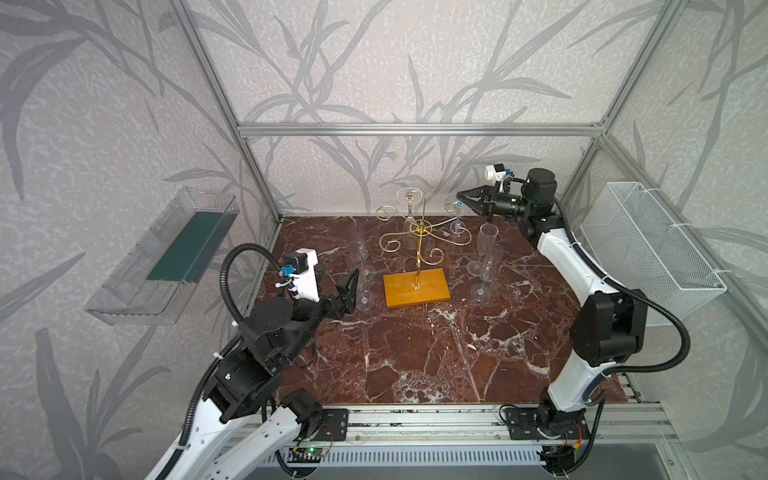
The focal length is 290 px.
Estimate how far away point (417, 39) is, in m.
0.794
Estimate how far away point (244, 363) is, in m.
0.442
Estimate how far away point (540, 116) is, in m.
0.962
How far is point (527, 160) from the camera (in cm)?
108.8
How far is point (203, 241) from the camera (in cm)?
66.2
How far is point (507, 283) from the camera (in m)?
1.028
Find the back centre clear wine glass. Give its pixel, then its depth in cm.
(409, 196), 81.2 cm
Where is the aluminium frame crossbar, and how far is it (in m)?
(575, 129), 0.960 m
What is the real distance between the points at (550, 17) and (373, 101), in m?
0.519
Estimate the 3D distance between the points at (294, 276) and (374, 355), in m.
0.484
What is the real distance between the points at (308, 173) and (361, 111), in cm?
32.9
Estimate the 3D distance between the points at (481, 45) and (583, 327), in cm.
75.5
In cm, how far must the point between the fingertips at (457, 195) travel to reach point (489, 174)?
9.7
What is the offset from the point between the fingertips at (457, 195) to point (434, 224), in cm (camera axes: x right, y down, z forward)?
-6.1, 7.7, 0.1
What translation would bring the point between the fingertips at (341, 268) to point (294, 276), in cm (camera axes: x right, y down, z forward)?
-5.2, 0.2, -12.5
